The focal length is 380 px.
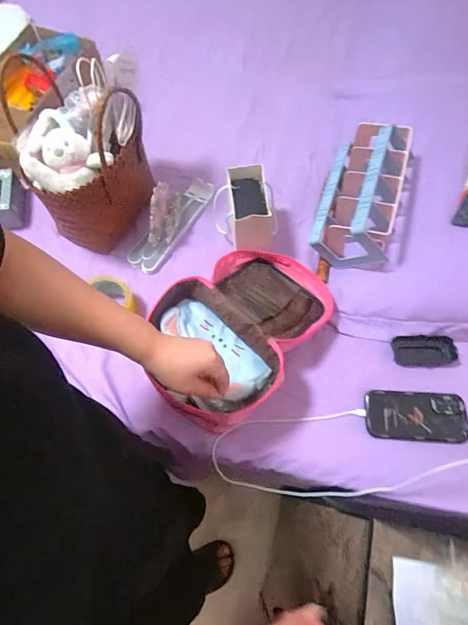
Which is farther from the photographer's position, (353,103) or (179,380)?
(353,103)

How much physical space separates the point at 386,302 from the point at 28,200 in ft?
2.745

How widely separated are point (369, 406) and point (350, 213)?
35.4 centimetres

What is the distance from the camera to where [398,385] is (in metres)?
0.696

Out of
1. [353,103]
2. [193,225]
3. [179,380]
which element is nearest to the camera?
[179,380]

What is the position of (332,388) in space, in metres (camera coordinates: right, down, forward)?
(0.180, 0.138, 0.691)

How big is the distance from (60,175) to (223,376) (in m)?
0.459

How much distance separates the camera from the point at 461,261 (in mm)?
714

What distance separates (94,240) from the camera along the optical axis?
2.516ft

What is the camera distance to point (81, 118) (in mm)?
676

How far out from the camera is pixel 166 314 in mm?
672

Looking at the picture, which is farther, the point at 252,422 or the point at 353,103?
the point at 353,103

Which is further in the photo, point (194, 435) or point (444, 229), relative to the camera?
point (444, 229)

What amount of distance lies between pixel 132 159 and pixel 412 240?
1.874 feet

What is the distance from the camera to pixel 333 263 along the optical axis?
0.773m

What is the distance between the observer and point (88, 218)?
2.323ft

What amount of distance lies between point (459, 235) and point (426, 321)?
0.596 ft

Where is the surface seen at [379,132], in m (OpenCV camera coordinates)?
(0.284, -0.352, 0.731)

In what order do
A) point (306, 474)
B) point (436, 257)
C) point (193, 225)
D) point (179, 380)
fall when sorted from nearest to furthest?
point (179, 380)
point (306, 474)
point (436, 257)
point (193, 225)

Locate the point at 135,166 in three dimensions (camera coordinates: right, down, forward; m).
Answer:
(-0.197, -0.294, 0.752)

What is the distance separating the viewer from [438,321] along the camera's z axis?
0.701 m

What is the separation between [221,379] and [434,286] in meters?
0.472

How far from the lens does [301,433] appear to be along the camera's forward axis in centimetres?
66.4
